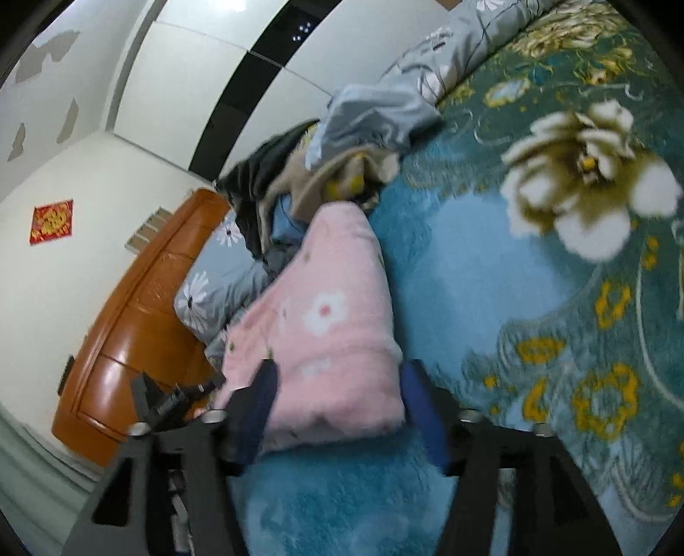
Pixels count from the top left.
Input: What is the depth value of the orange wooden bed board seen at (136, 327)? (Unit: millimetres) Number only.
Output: 859
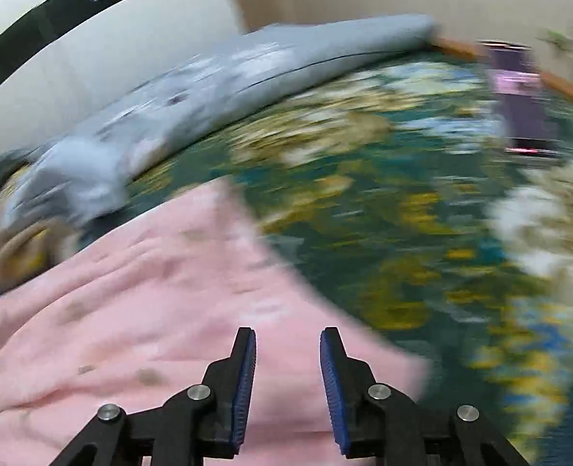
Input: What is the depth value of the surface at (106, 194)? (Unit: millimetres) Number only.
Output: 383
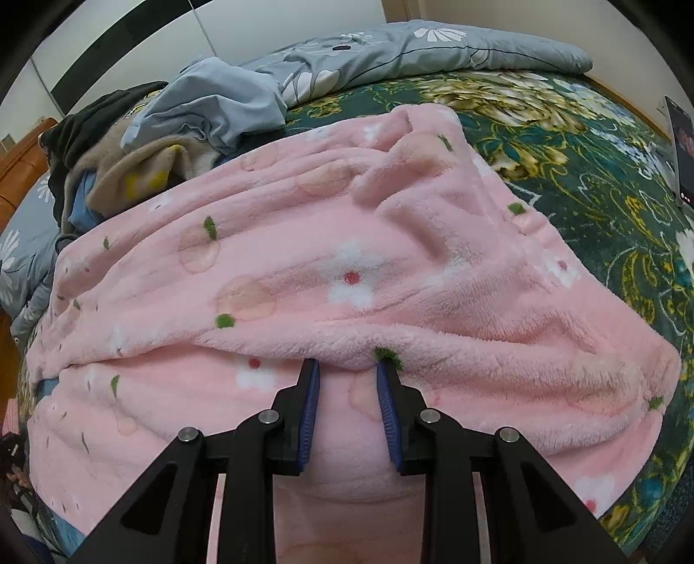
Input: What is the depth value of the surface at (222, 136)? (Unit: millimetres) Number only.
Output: 273
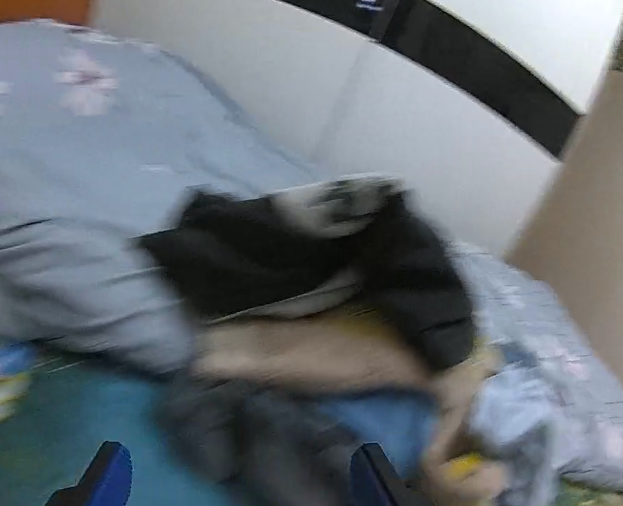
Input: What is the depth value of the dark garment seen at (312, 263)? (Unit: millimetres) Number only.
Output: 425
